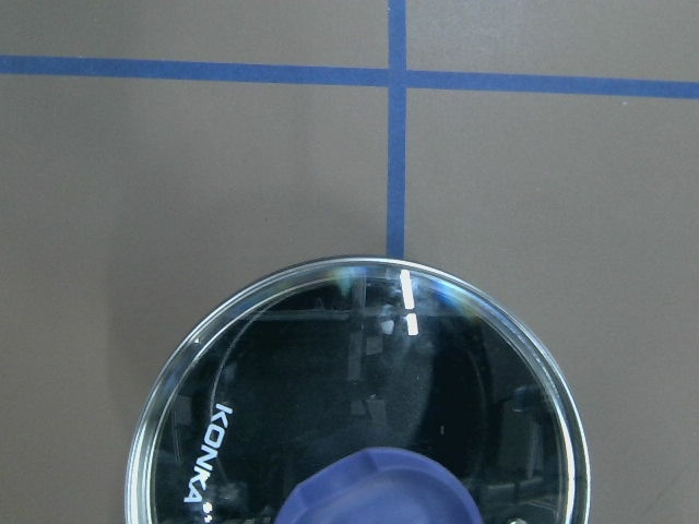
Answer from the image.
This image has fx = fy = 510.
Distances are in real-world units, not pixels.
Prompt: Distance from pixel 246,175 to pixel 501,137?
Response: roughly 145mm

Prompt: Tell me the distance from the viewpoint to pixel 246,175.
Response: roughly 278mm

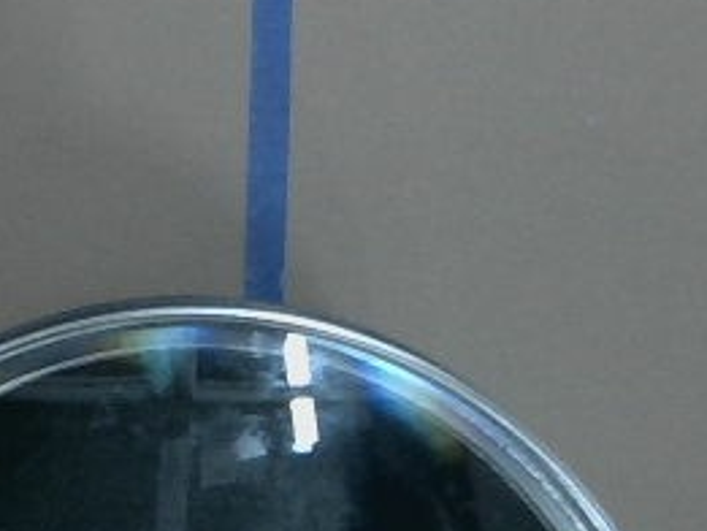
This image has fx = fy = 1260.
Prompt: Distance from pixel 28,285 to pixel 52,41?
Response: roughly 59mm

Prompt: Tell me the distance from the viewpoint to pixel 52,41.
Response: roughly 291mm

